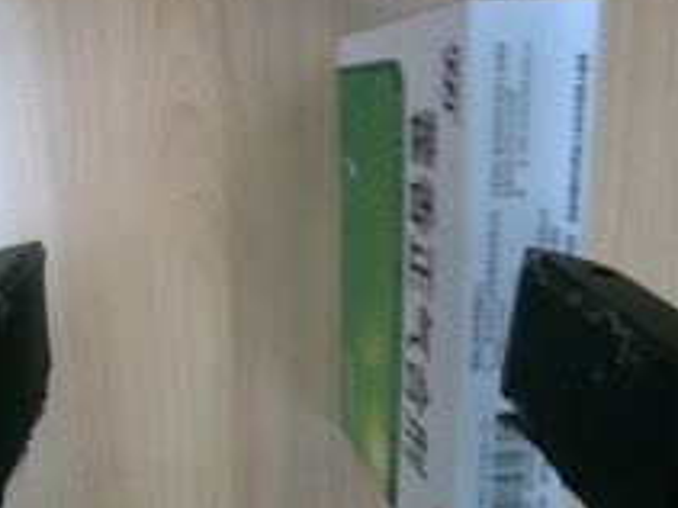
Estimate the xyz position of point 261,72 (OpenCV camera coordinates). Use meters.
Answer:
(-0.026, -0.060, 0.230)

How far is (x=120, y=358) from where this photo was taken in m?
0.237

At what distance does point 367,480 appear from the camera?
0.902 ft

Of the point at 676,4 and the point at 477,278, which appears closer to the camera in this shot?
the point at 477,278

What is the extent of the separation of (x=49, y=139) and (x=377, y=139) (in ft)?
0.341

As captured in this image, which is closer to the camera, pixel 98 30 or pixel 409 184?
pixel 409 184

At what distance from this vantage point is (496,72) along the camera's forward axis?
15.5 cm

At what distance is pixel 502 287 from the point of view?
0.165 metres

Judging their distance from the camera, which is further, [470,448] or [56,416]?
[56,416]

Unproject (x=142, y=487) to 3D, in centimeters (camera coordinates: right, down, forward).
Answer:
(-7.2, 8.7, 25.0)

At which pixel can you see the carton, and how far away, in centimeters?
(493, 114), 15.7 centimeters

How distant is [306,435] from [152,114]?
130mm

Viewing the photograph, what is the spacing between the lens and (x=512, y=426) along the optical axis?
174 mm

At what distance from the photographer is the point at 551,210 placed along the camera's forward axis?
0.164m

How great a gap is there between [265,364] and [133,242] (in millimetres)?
65

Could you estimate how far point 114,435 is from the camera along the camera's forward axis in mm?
242

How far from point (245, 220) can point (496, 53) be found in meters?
0.110

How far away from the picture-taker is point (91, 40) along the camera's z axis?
8.35 inches
